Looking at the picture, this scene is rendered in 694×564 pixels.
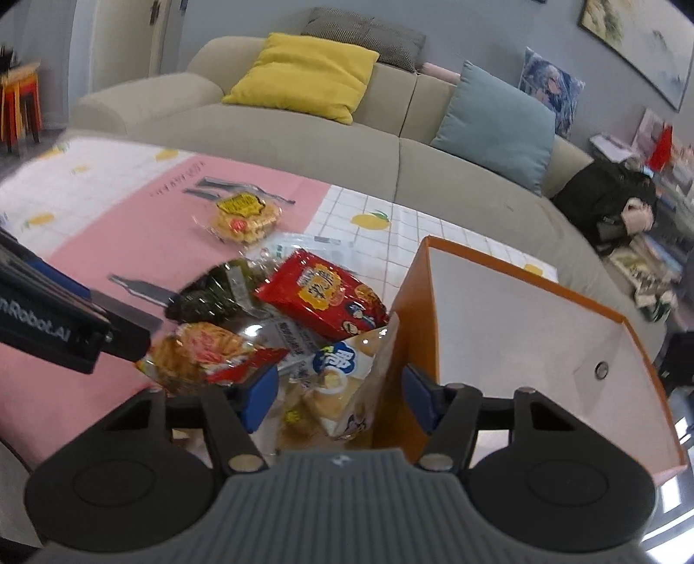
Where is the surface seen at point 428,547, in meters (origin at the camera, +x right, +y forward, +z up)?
(0.012, 0.035, -0.036)

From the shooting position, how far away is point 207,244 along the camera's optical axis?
369mm

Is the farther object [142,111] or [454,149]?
[454,149]

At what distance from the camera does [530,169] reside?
958mm

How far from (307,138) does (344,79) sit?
1.283ft

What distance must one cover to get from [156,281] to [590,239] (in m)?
1.173

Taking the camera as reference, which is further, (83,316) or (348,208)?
(348,208)

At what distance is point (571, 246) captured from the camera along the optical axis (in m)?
0.702

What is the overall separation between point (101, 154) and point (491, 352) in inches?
31.21

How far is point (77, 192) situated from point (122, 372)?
389mm

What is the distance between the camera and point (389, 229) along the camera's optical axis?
20.01 inches

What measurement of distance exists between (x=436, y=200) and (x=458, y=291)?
1.417 ft

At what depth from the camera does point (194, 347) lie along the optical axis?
0.644 ft

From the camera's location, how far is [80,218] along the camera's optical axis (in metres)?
0.345

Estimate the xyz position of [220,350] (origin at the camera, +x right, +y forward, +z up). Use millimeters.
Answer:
(-81, 204, -39)

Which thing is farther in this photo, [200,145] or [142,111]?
[142,111]

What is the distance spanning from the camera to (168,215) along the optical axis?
0.394 meters

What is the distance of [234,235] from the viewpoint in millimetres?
373

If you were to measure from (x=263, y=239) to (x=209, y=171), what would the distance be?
9.63 inches

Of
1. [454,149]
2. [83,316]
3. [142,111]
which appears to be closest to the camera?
[83,316]

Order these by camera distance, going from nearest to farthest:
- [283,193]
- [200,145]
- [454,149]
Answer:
[283,193]
[200,145]
[454,149]

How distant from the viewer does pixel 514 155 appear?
96.0cm

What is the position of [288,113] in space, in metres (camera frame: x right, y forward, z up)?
(-0.164, 0.869, 0.542)
